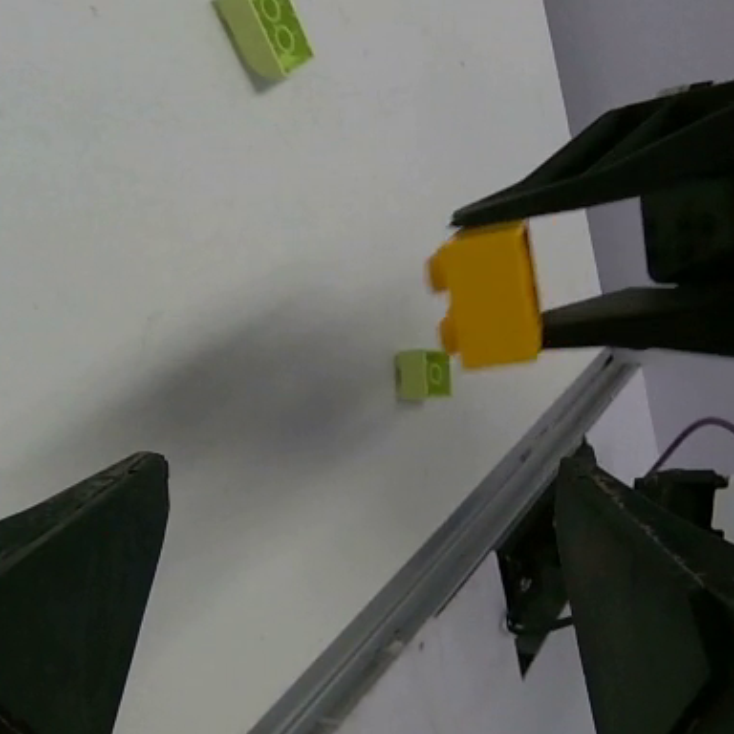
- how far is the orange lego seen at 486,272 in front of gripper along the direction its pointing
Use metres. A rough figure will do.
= 0.05
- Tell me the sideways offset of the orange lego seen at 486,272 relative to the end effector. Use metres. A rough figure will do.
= 0.03 to the right
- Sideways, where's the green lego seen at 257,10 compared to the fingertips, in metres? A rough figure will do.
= 0.06 to the left
